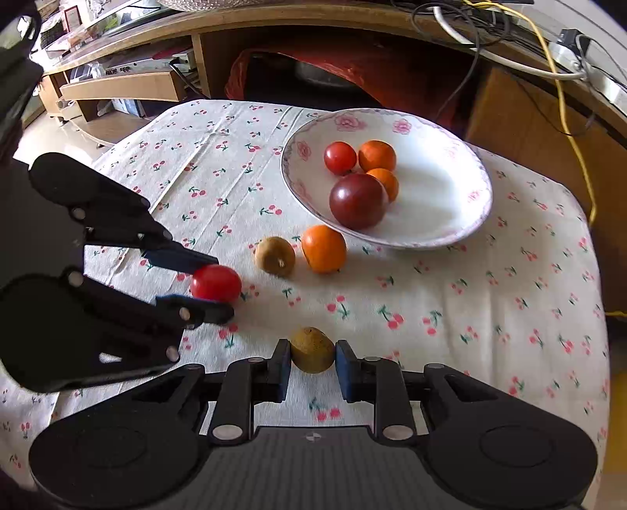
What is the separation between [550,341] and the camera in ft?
0.56

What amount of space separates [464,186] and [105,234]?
275 mm

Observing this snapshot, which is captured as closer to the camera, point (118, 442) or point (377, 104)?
point (118, 442)

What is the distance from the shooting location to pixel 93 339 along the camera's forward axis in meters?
0.09

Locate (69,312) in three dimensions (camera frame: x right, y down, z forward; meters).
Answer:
(-0.096, 0.014, 0.084)

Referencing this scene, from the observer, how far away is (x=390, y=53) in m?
0.32

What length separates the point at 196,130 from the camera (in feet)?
1.01

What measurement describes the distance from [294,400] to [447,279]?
0.458 feet

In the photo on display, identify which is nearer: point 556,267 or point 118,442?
point 118,442

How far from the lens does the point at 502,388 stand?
0.16 meters

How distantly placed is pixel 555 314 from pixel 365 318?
6.60 inches

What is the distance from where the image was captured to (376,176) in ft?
0.70

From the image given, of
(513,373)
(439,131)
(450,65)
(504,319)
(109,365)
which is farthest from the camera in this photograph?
(450,65)

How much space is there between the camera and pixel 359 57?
31.9cm

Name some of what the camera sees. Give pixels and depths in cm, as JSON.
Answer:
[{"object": "brown fruit", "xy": [312, 349], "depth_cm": 14.5}]

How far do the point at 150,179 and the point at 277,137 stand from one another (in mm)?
145

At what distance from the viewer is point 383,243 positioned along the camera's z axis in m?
0.18

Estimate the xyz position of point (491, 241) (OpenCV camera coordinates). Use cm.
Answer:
(15.4, -3.0, 22.0)
